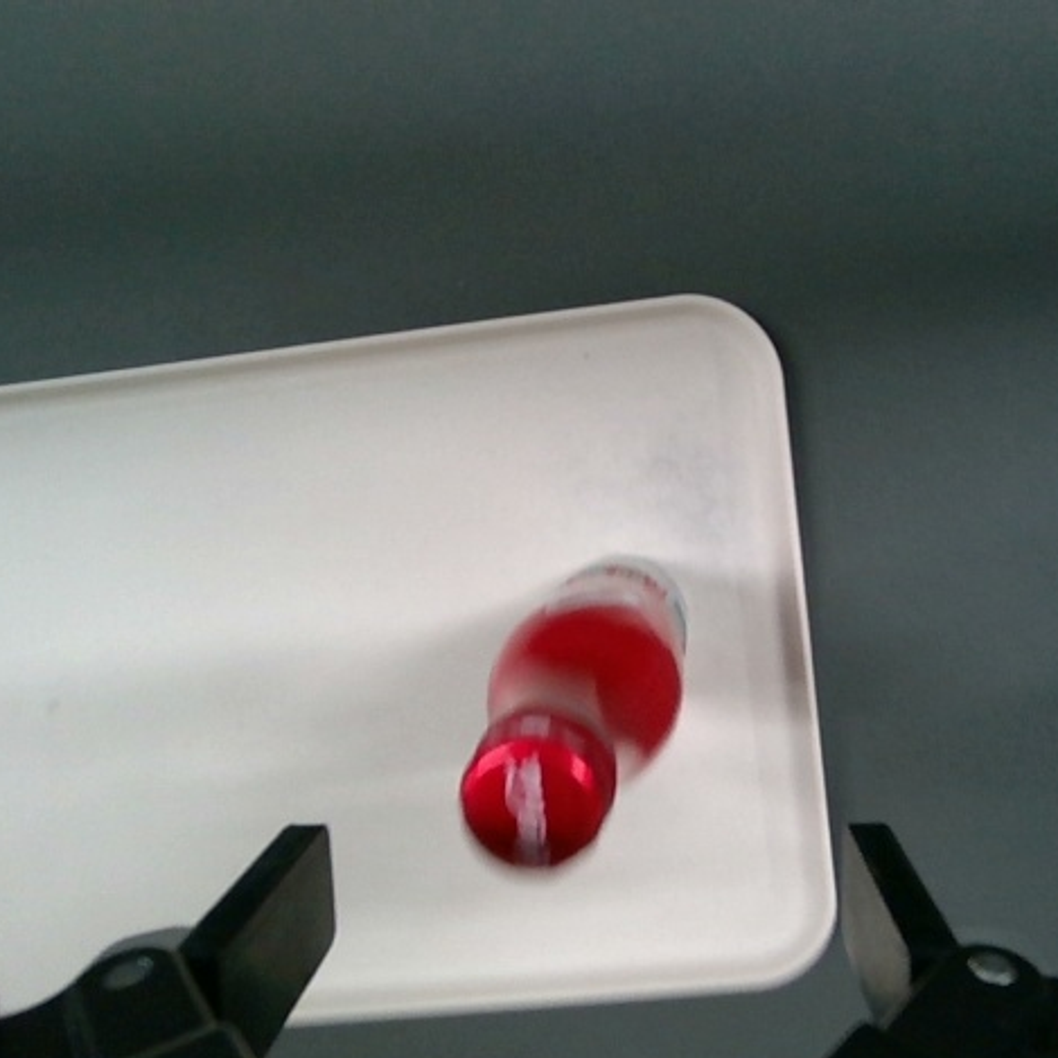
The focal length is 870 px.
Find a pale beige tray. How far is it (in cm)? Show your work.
Pixel: (240, 589)
Endpoints: (311, 347), (381, 1018)
Size in the image = √((381 - 311)² + (1018 - 347)²) = 675 px
Actual size ≈ 27.4 cm
Distance from the camera = focal length · actual size / size in the image = 870 · 27.4 / 675 = 35.3 cm
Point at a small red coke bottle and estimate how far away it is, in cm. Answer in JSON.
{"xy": [585, 709], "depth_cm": 17.4}
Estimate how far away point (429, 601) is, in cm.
34.1
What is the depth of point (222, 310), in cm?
33.6
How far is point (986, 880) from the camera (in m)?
0.340
